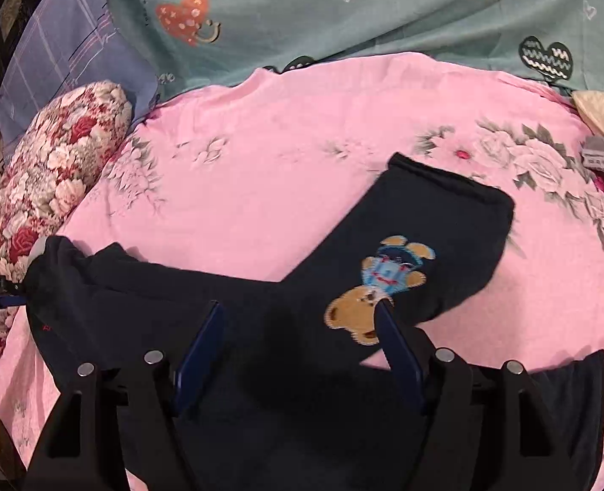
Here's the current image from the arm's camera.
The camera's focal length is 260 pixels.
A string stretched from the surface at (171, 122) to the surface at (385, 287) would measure 452mm.
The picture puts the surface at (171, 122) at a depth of 396mm.
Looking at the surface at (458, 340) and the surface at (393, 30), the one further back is the surface at (393, 30).
